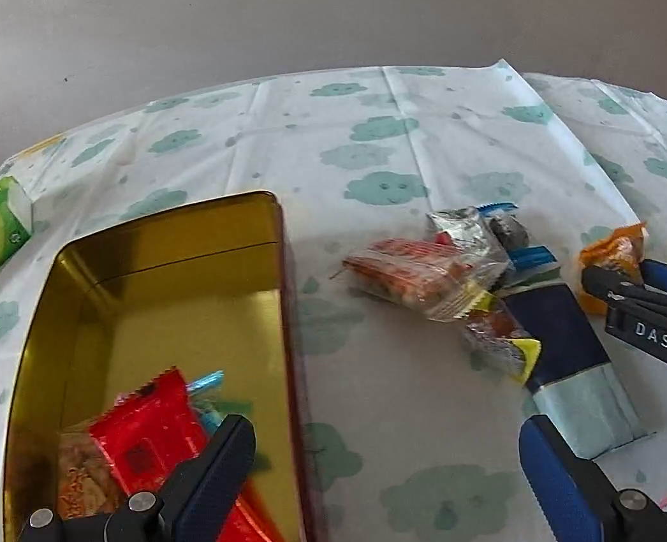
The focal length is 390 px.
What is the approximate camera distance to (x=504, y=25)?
3.099ft

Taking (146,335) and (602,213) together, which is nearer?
(146,335)

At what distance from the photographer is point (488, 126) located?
1.216 feet

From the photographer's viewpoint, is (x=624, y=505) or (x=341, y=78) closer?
(x=624, y=505)

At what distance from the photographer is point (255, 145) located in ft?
1.24

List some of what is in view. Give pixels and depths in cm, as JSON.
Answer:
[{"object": "red packet", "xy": [166, 443], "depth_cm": 15.8}, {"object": "dark blue pack", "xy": [569, 353], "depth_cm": 18.5}, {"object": "gold-lined toffee tin", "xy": [159, 289], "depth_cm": 26.8}]

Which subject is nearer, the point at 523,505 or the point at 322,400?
the point at 523,505

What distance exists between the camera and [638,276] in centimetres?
21.0

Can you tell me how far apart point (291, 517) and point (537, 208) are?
0.922 feet

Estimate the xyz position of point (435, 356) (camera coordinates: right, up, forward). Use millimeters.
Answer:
(57, -48, 213)

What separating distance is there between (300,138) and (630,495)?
14.99 inches

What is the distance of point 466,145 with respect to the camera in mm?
348

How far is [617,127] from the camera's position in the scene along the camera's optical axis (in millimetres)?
378

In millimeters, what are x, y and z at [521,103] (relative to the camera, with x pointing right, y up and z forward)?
(219, 211, 408)

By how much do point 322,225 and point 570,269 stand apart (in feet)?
0.60

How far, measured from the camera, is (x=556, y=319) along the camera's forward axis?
0.20 meters

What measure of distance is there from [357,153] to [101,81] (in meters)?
1.20

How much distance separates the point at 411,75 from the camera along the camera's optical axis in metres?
0.47
